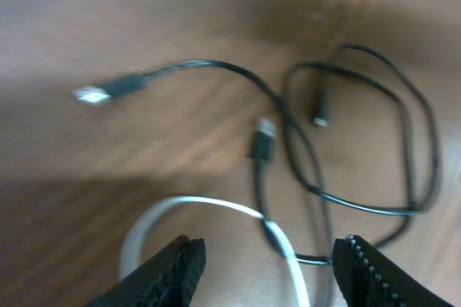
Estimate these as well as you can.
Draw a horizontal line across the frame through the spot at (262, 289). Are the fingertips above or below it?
above
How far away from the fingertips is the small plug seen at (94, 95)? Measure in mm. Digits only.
173
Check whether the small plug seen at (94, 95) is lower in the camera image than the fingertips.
no
